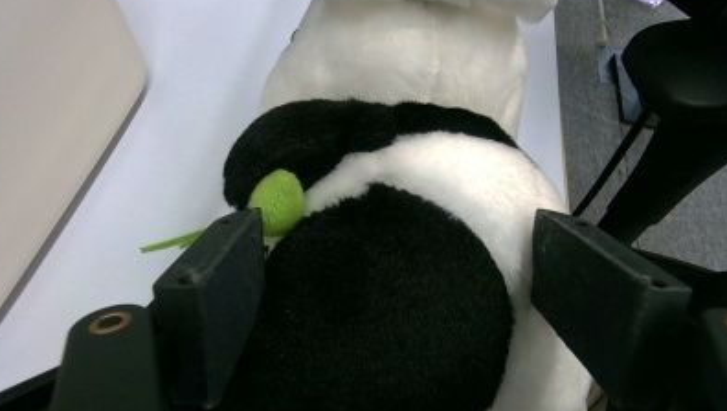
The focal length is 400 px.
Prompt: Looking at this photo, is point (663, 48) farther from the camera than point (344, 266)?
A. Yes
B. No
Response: A

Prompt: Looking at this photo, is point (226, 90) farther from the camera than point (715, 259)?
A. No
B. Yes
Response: A

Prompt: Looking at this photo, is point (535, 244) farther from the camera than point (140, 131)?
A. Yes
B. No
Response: B

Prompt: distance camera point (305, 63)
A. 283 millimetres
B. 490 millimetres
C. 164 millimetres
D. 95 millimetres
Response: C

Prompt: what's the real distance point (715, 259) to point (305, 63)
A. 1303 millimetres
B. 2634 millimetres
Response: A

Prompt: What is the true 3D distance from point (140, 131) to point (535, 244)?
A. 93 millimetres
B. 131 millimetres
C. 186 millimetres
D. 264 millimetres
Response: D

